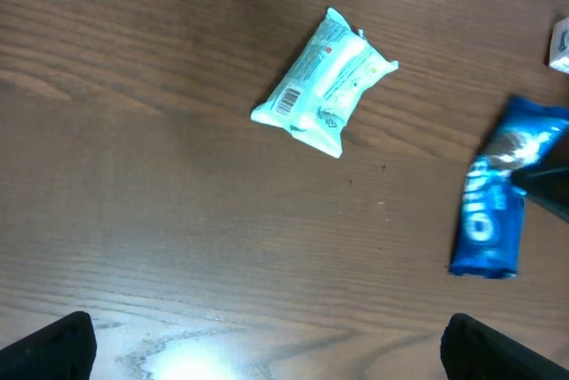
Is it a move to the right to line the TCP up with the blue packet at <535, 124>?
yep
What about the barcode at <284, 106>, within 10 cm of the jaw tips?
nope
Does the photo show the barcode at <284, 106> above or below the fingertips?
above
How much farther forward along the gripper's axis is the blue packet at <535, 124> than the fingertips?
30.5 cm
